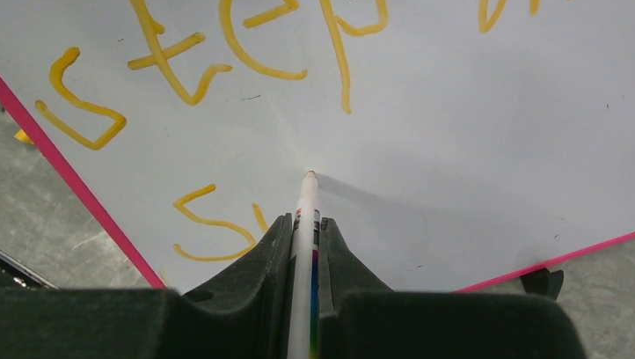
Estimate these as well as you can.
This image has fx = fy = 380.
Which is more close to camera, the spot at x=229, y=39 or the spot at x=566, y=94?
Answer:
spot at x=229, y=39
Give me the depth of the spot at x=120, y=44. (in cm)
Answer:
13.8
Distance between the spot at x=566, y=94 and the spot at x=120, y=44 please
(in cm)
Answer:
20.5
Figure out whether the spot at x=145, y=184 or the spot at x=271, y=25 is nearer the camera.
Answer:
spot at x=271, y=25
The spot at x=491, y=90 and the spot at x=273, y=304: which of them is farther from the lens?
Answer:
spot at x=491, y=90
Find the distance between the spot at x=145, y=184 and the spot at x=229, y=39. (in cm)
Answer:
7.7
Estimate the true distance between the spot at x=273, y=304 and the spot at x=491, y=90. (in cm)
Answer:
15.4
